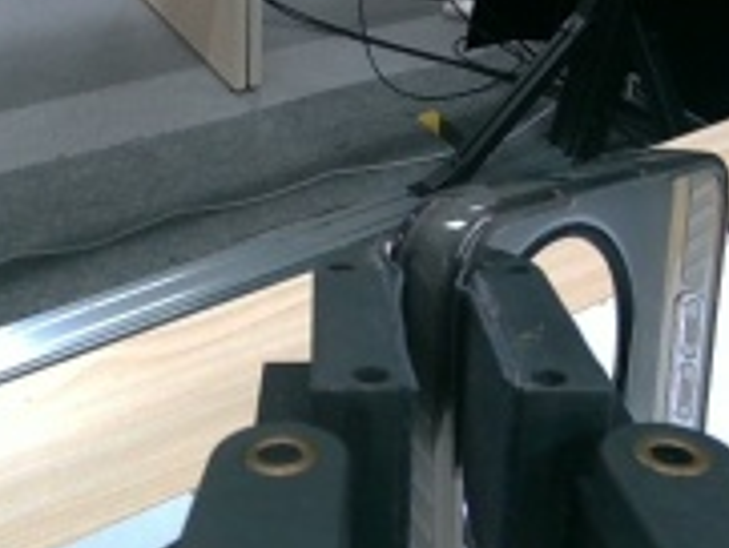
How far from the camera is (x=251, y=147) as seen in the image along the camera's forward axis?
1.66 m

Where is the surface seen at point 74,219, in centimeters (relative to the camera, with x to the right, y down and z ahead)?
(-48.9, -9.2, 146.1)

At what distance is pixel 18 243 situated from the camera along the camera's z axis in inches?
55.33

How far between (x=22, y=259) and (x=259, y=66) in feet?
2.18

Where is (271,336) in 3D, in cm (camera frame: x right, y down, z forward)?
(-4.2, 2.8, 39.6)

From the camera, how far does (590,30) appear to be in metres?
1.50

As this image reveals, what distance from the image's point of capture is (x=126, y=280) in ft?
4.49

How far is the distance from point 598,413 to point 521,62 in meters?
1.81

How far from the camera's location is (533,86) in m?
1.52

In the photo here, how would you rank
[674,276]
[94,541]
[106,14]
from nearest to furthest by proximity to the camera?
[674,276] → [94,541] → [106,14]

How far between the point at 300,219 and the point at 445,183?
269mm

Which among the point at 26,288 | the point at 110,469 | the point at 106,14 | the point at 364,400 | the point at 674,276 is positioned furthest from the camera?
the point at 106,14

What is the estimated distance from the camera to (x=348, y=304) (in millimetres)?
98

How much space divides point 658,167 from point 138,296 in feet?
4.13

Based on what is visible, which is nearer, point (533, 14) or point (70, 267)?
point (70, 267)

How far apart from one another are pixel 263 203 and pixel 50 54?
685mm

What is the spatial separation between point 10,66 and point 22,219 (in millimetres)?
522

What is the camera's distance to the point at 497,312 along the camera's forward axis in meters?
0.09

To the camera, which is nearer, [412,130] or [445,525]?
[445,525]

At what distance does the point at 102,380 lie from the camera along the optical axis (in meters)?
0.37

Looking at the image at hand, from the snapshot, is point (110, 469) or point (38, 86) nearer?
point (110, 469)

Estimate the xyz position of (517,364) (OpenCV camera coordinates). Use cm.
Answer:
(1.4, 0.8, 8.2)

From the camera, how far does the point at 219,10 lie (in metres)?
1.73
